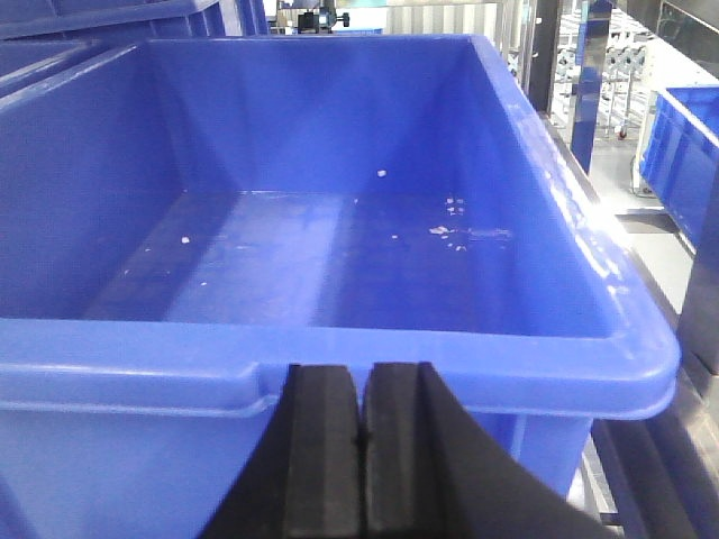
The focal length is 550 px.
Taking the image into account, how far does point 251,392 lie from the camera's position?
0.481ft

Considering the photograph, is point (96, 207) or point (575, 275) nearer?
point (575, 275)

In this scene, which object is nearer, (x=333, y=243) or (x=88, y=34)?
(x=333, y=243)

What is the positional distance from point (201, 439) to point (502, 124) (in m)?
0.258

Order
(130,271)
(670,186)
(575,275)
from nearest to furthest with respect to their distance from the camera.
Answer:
1. (575,275)
2. (130,271)
3. (670,186)

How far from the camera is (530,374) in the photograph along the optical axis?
142mm

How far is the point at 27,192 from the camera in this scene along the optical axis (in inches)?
14.81

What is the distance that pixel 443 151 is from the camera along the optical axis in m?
0.579

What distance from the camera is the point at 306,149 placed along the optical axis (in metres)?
0.591

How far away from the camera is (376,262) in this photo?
49.4 centimetres

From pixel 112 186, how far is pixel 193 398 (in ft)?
1.257

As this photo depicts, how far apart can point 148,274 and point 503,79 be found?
0.330m

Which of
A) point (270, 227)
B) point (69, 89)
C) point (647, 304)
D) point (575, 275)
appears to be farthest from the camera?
point (270, 227)

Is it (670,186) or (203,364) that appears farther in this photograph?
(670,186)

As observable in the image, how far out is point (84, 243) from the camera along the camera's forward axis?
1.446 ft

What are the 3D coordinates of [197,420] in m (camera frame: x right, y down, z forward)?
(-0.047, 0.050, 0.163)

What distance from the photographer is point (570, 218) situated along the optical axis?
0.216 metres

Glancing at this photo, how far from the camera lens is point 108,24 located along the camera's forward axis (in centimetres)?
56.0

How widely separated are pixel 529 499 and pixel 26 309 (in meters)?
0.390

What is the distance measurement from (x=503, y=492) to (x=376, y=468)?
2.0cm

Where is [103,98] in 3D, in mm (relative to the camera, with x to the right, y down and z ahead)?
(-213, -127, 470)

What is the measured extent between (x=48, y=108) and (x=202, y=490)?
1.071 feet

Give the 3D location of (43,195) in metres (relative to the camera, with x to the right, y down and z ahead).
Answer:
(-0.220, -0.038, 0.392)
